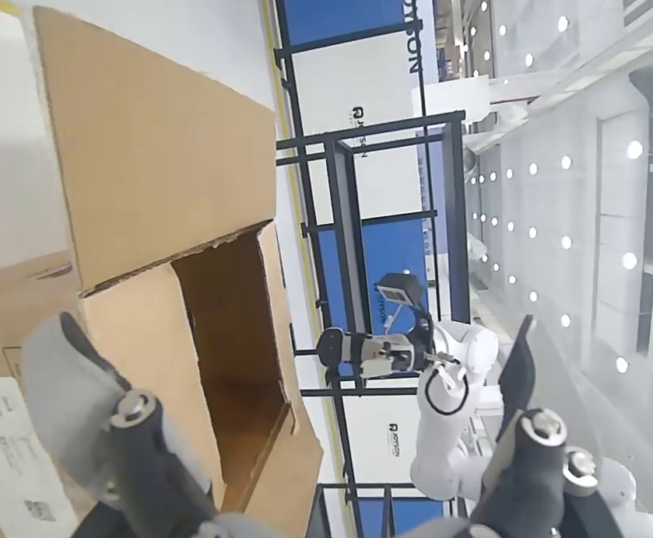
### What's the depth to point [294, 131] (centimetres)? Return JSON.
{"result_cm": 327.6}

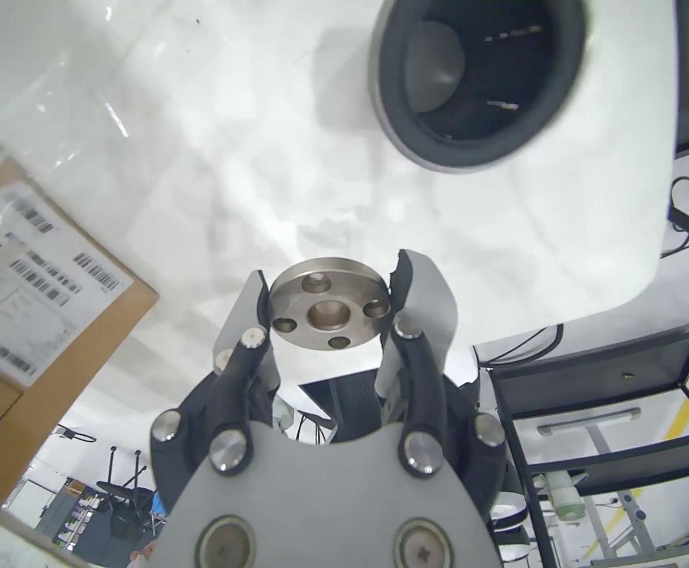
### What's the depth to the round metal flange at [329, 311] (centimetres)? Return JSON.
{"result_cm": 11.9}

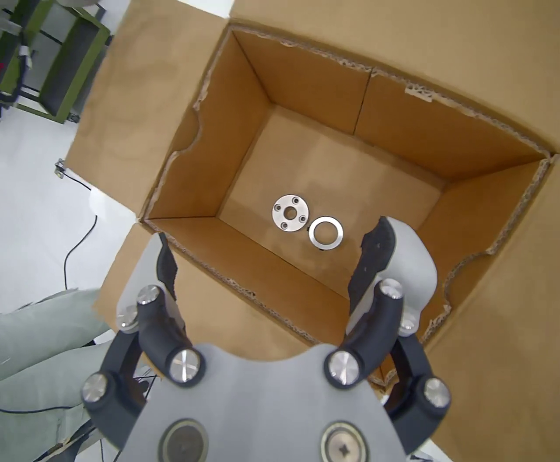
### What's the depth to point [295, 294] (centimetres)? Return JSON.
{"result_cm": 25.0}

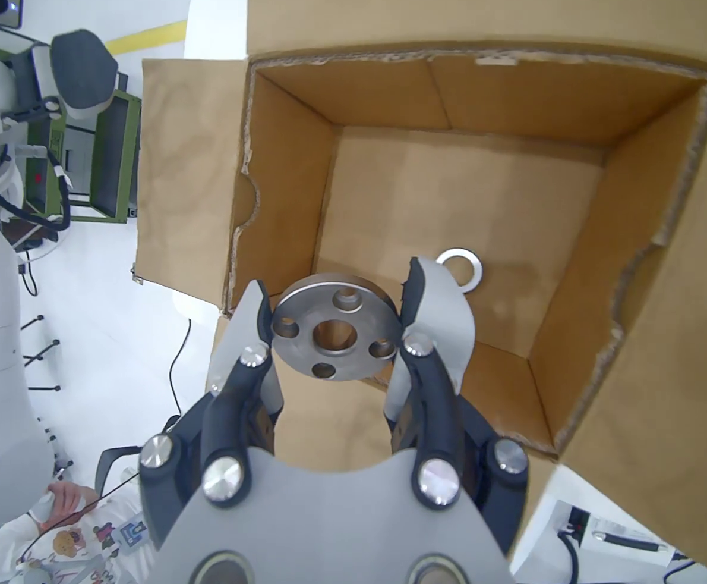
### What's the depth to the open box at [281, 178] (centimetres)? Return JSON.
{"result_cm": 29.2}

